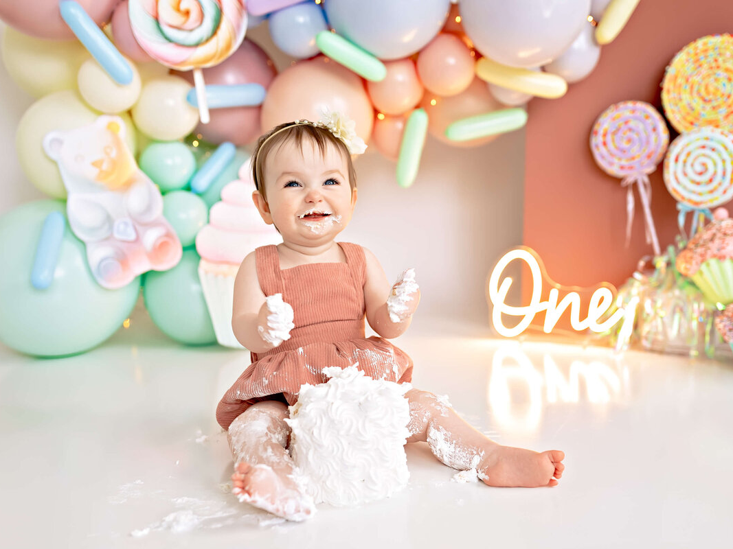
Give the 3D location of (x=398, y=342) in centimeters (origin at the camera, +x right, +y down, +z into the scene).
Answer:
(12, 25, 256)

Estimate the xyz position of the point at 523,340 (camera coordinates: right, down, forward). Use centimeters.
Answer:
(57, 24, 250)

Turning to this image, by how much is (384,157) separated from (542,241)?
2.55ft

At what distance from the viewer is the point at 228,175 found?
2.41 metres

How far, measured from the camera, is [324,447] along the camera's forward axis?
125 cm

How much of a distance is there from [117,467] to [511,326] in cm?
177

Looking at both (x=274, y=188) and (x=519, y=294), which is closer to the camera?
(x=274, y=188)

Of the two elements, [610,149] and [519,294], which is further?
[519,294]

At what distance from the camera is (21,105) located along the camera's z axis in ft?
9.23

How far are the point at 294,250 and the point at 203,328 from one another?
0.95 meters

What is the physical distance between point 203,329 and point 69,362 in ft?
1.45

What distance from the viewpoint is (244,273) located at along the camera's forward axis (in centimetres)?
155

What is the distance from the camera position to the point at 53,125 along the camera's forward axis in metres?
2.22

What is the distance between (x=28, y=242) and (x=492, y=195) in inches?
70.2

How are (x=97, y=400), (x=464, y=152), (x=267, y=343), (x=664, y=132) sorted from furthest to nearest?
1. (x=464, y=152)
2. (x=664, y=132)
3. (x=97, y=400)
4. (x=267, y=343)

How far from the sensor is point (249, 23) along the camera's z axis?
2.34 meters

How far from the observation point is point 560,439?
155cm

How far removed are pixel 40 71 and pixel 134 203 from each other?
0.53 metres

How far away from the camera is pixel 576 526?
1.16 meters

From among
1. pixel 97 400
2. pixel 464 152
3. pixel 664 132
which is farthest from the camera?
pixel 464 152

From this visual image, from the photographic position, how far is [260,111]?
2.43 m

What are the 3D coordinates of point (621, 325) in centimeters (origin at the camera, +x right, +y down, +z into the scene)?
(89, 18, 241)

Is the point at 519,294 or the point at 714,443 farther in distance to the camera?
the point at 519,294
